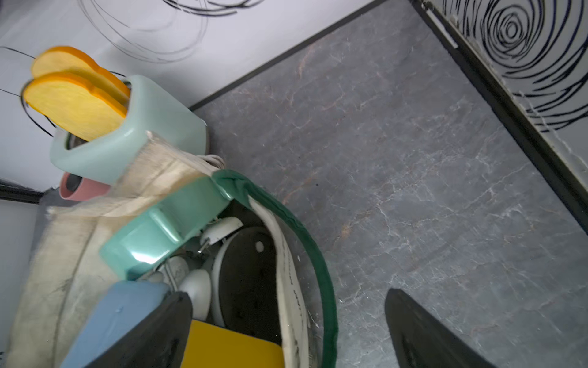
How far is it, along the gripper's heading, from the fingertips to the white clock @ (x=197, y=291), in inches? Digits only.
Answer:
2.1
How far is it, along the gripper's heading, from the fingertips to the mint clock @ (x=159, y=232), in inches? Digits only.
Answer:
2.7
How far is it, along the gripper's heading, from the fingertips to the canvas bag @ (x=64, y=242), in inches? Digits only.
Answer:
3.3
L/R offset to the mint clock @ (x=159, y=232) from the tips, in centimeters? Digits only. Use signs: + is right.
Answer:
-10.4
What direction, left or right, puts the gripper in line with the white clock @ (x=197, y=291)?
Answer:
left
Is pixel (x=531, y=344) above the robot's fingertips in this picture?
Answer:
no
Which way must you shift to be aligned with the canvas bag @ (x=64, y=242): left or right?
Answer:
left
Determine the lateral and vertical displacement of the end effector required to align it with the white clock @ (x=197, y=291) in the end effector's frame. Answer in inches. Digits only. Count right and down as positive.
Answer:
(-3.0, 2.5)
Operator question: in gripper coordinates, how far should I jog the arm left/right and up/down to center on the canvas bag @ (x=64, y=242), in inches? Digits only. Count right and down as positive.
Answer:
(-8.2, 1.7)
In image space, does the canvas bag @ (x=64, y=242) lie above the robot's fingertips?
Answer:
yes
